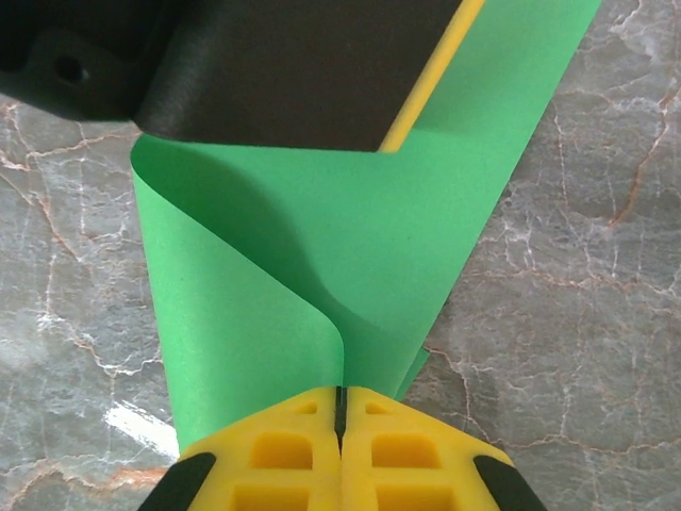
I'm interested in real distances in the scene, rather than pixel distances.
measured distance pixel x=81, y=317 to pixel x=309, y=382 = 0.07 m
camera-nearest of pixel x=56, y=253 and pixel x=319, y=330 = pixel x=319, y=330
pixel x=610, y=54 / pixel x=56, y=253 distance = 0.17 m
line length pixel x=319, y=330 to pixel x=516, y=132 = 0.07 m
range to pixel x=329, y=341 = 0.10 m
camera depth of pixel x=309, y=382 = 0.10 m
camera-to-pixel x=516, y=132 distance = 0.11 m
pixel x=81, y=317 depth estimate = 0.12 m
